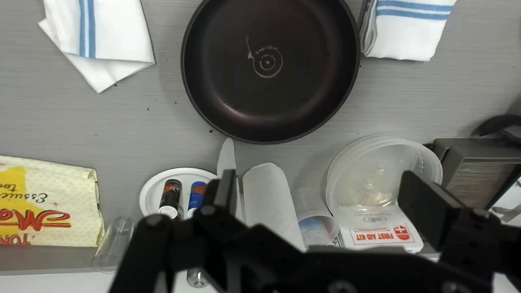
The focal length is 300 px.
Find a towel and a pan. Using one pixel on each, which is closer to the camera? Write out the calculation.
Towel: pixel (96, 29), depth ≈ 47.5 cm
Pan: pixel (270, 53), depth ≈ 54.6 cm
Comparison: 47.5 < 54.6
Closer to the camera: towel
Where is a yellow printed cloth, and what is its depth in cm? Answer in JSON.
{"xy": [49, 194], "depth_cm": 69.2}
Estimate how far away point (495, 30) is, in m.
0.558
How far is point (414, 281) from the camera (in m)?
0.085
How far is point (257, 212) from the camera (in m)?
0.558
